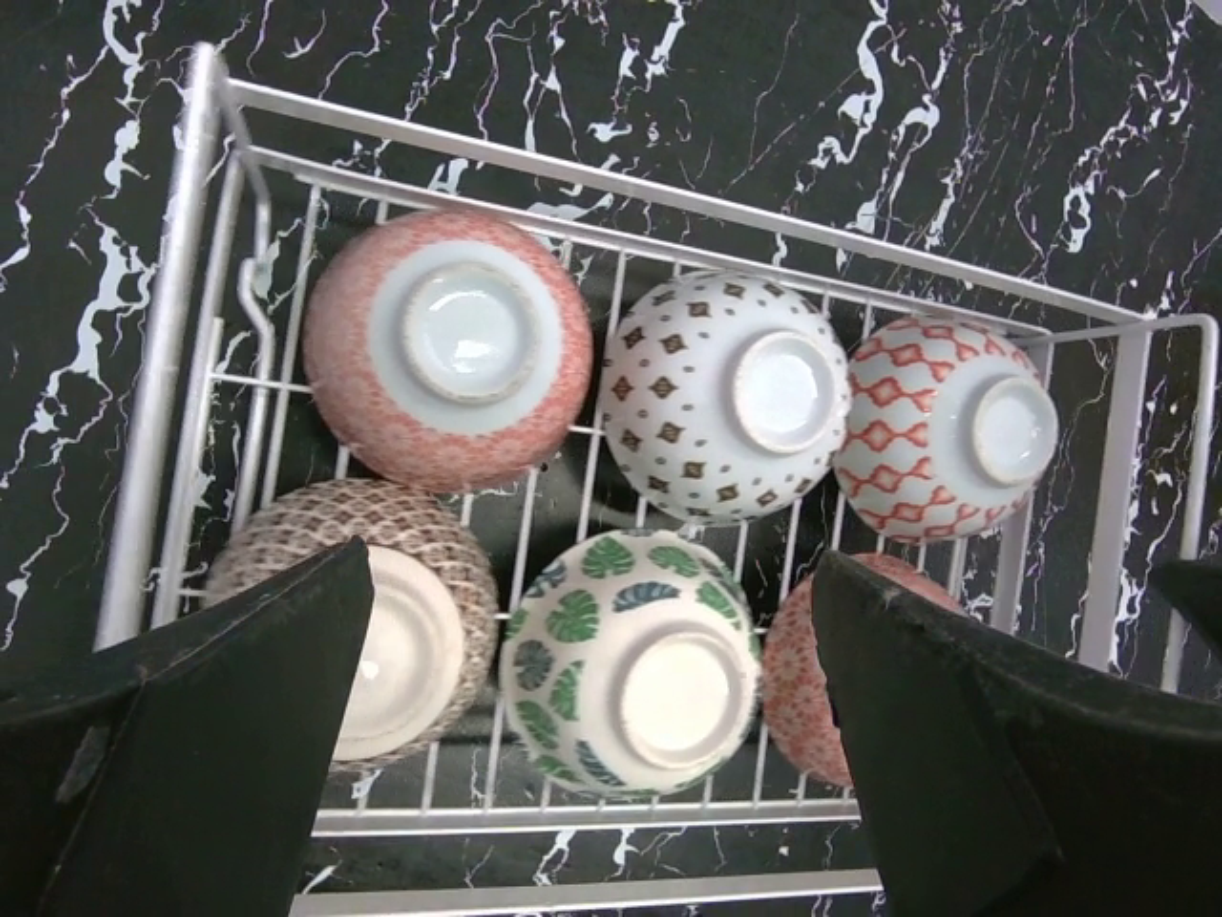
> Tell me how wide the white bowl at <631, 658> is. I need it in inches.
4.0 inches
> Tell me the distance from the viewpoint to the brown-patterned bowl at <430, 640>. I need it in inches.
10.1 inches
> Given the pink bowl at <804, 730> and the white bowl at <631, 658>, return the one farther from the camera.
the pink bowl
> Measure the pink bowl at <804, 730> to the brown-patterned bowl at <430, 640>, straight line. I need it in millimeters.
169 millimeters
